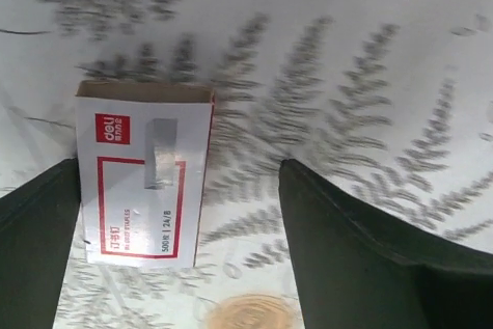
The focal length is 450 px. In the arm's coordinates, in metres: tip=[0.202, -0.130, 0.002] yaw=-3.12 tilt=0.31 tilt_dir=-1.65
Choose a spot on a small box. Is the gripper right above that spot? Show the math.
Small box: pixel (141, 120)
Where the gripper would land: (181, 166)
Error right in the picture ≈ -0.012 m
Error up in the picture ≈ 0.023 m
Picture right, in the arm's axes = (cos(yaw), sin(yaw)) = (cos(-3.12), sin(-3.12)) = (-1.000, -0.022)
Picture up, in the arm's axes = (-sin(yaw), cos(yaw)) = (0.022, -1.000)
Move = error right × picture right + error up × picture up = -0.012 × (-1.000, -0.022) + 0.023 × (0.022, -1.000) = (0.013, -0.023) m
New position = tip + move = (0.202, -0.130) + (0.013, -0.023) = (0.215, -0.153) m
Length of the move = √(0.013² + (-0.023)²) = 0.026 m
Lined up (within 0.02 m)? 0.026 ≥ 0.02, so no
